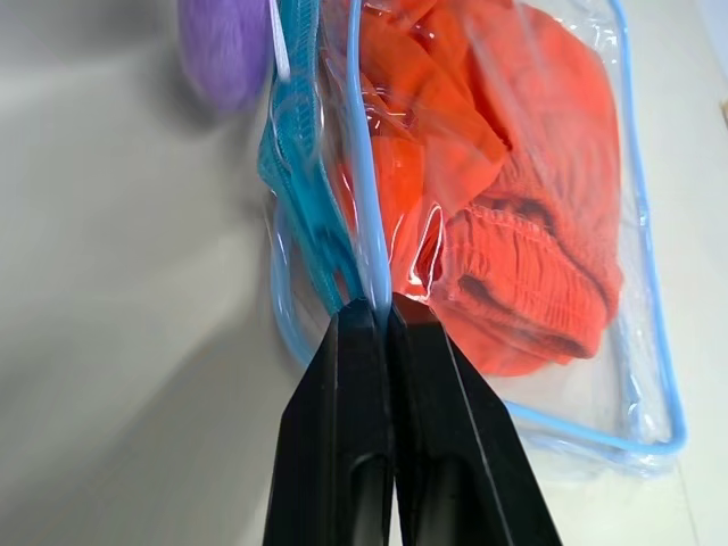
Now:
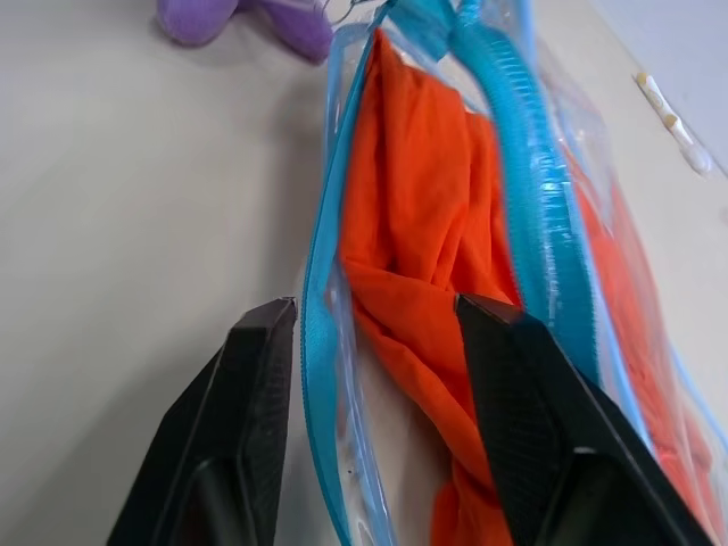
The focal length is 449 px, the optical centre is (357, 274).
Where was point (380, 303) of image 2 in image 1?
hidden
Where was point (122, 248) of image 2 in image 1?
[118, 55]
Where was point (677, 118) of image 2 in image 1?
out of view
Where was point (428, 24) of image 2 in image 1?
out of view
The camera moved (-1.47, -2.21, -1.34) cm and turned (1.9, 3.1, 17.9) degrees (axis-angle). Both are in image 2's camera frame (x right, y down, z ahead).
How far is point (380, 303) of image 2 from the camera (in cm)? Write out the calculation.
Match in image 1: hidden, so can't triangulate
Estimated depth: about 14.0 cm
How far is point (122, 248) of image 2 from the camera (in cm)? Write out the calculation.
Match in image 1: (118, 55)
Lens distortion: small
Without the rotation = (118, 55) rotated by (-1.9, -3.1, -17.9) degrees = (34, 155)
Shift in y = 155 - 248 = -93 px
Pixels from centre = 155 - 274 = -119 px
Depth = (focal length * move down - pixels from centre * move ahead) / shift = (449 * (-2.21) - (-119) * (-1.34)) / (-93) = (-992.29 - 159.46) / (-93) = -1151.75 / (-93) = 12.4 cm
